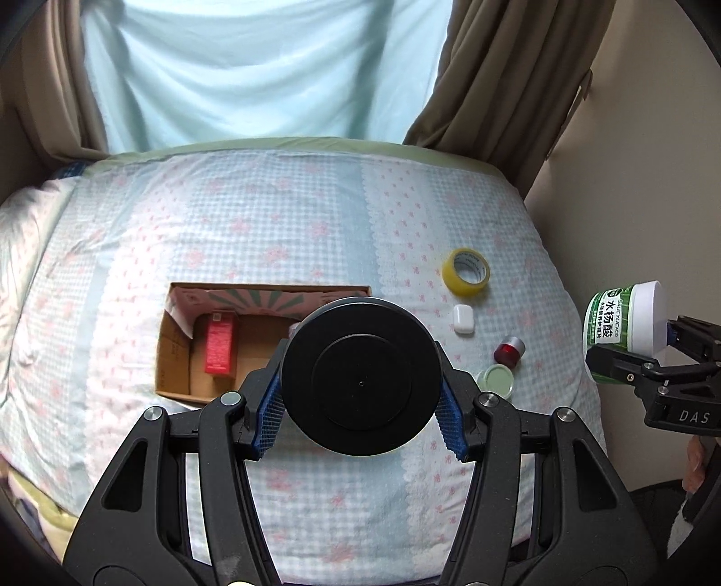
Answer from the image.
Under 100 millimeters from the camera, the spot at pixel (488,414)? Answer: yes
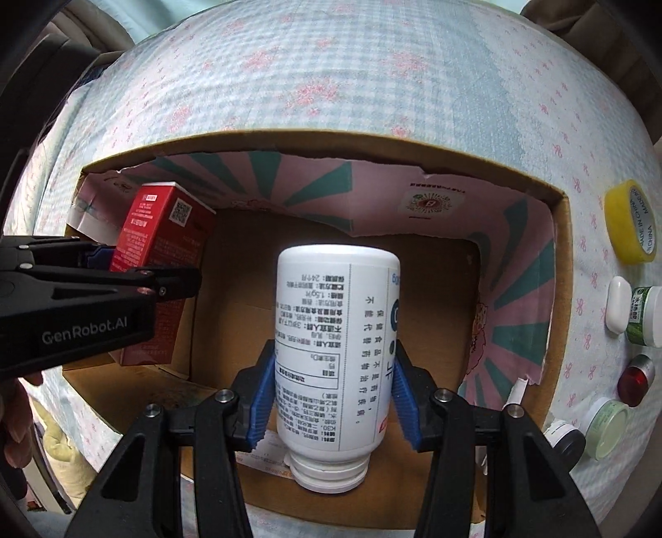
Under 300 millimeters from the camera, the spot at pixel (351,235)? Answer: yes
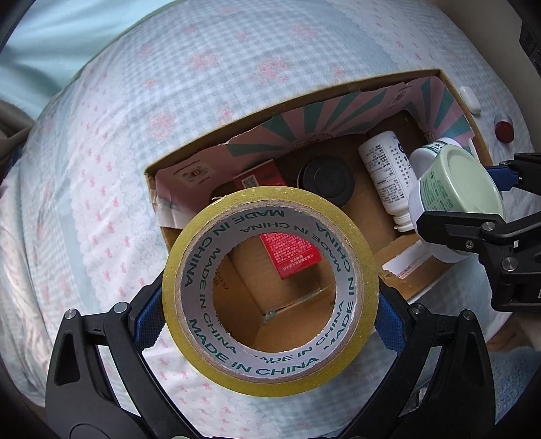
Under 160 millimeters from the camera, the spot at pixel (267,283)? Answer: no
